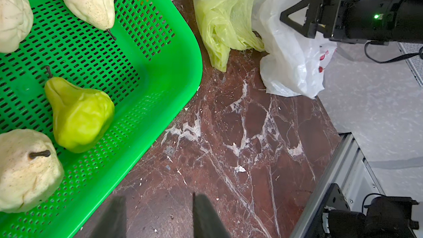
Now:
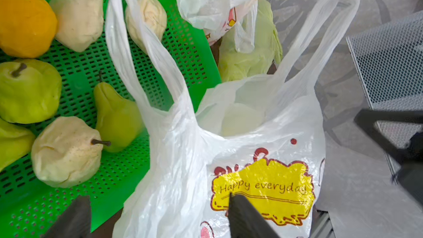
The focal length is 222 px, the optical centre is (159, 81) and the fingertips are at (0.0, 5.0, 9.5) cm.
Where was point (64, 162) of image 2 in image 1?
[4, 190]
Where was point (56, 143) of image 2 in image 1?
out of view
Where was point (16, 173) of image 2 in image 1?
out of view
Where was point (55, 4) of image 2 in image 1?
out of view
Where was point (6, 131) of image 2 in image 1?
out of view
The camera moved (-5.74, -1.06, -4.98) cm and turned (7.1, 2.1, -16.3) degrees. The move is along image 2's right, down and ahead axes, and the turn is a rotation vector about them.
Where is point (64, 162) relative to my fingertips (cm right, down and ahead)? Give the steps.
Match in image 1: (4, 190)
Lens distortion: small
Corrected for the turn = (4, 190) rotated by (-7.1, -2.1, 16.3) degrees = (-49, 175)
Parallax in x = -49 - 64 = -113 px
Pixels from centre = -49 - 159 = -208 px
Depth = (focal length * move right - pixels from centre * move ahead) / parallax = (222 * (-5.74) - (-208) * (-4.98)) / (-113) = (-1274.28 - 1035.84) / (-113) = -2310.12 / (-113) = 20.4 cm
Right of the camera ~ -8.7 cm
Down from the camera ~ 7.0 cm
Offset = (right, down, depth) - fingertips = (-8.7, 7.0, 20.4) - (0.0, 5.0, 9.5) = (-8.7, 2.0, 10.9) cm
Would the fingertips close on that exact spot? no
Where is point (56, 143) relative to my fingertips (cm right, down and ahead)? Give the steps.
Match in image 1: out of view, so can't triangulate
Depth by eye ~ 21.5 cm
Right of the camera ~ -10.0 cm
Down from the camera ~ 5.6 cm
Offset = (right, down, depth) - fingertips = (-10.0, 5.6, 21.5) - (0.0, 5.0, 9.5) = (-10.0, 0.6, 12.0) cm
Would the fingertips close on that exact spot? no
